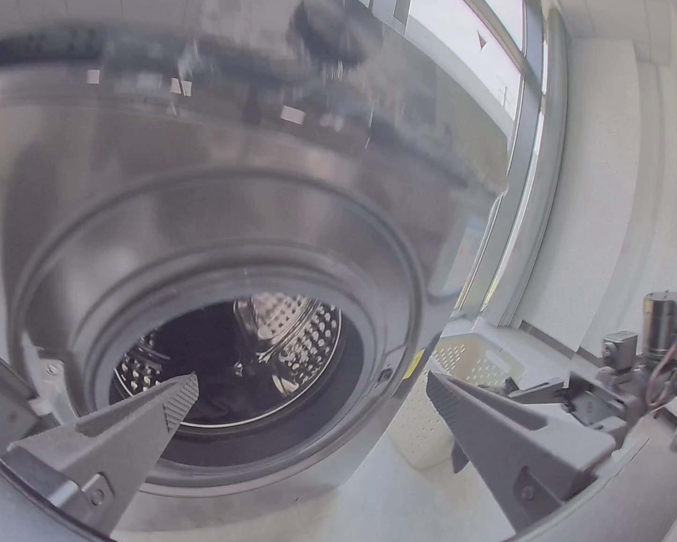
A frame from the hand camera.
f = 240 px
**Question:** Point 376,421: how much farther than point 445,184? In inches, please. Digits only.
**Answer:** 6.7

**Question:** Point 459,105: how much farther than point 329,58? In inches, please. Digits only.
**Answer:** 3.3

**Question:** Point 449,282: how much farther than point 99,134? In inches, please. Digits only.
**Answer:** 9.1

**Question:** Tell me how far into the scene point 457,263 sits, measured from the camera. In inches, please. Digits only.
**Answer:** 11.8

